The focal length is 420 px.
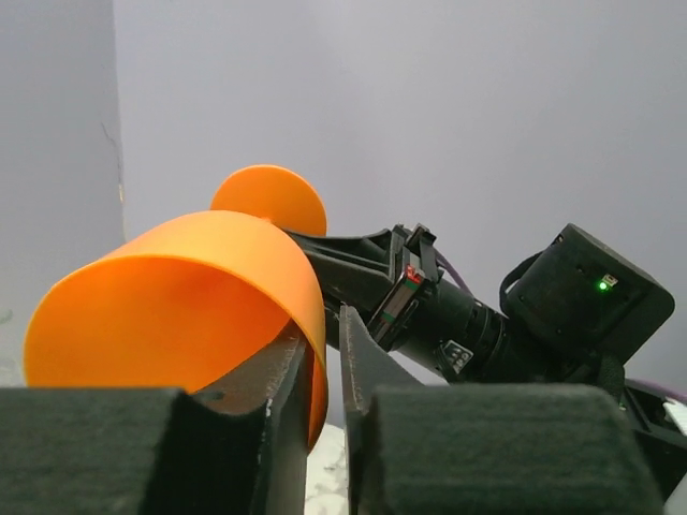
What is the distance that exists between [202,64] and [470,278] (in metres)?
0.524

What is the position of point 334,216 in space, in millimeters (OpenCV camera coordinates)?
(-19, -71, 643)

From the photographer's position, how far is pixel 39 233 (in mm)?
677

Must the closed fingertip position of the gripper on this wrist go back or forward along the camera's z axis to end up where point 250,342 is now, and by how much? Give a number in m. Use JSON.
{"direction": "forward", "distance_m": 0.024}

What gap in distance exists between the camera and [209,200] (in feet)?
2.384

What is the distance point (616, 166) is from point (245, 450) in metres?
0.560

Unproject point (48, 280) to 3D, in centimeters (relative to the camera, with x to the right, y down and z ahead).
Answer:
(-51.2, 3.1, 71.3)

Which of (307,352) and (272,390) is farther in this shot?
(307,352)

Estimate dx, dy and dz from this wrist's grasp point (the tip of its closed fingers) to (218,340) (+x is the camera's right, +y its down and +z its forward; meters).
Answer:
(-0.046, 0.013, 0.022)

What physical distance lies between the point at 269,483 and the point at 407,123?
1.805ft

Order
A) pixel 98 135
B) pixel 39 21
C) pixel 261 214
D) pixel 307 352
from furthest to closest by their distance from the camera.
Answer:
pixel 98 135 → pixel 39 21 → pixel 261 214 → pixel 307 352

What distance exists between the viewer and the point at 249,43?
0.612m

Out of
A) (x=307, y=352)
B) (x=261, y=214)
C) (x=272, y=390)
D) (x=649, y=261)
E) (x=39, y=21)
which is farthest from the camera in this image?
(x=39, y=21)

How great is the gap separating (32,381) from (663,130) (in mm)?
585

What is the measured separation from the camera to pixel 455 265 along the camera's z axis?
0.593 metres

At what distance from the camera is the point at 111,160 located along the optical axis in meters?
0.763

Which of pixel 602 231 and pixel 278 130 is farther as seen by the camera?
pixel 278 130

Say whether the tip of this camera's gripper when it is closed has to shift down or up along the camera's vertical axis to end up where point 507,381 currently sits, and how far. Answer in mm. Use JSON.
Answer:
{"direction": "down", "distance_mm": 53}

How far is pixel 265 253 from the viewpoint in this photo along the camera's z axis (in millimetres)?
124

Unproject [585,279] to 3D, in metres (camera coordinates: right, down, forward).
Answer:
(0.129, 0.009, 0.226)

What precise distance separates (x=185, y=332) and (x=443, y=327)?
5.84 inches

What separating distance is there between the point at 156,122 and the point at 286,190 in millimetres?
585

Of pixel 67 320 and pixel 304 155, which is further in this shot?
pixel 304 155

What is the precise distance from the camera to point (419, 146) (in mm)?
563

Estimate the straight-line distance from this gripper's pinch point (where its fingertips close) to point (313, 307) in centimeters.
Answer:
2.2

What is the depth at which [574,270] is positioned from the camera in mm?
229

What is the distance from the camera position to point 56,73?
2.107 feet
